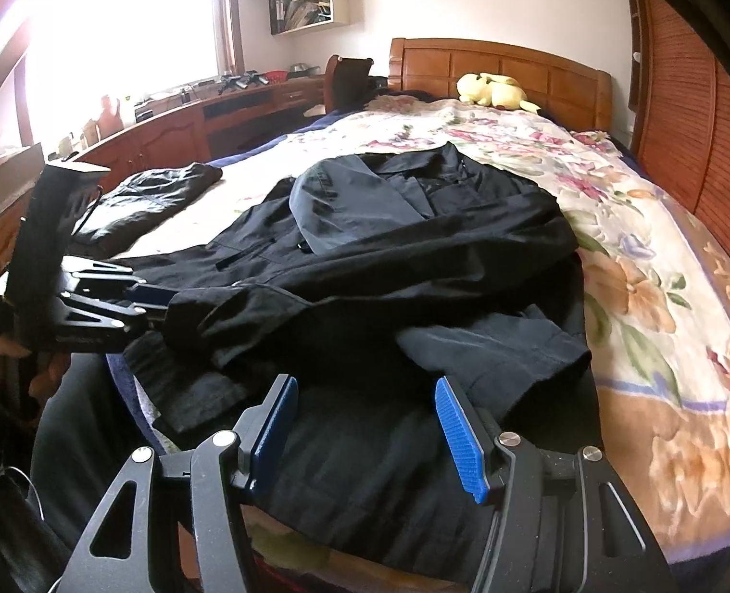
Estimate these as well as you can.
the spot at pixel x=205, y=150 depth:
43 in
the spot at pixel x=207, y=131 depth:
42 in
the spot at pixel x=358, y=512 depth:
4 in
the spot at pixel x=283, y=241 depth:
13 in
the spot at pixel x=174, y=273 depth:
11 in
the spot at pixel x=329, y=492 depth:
4 in
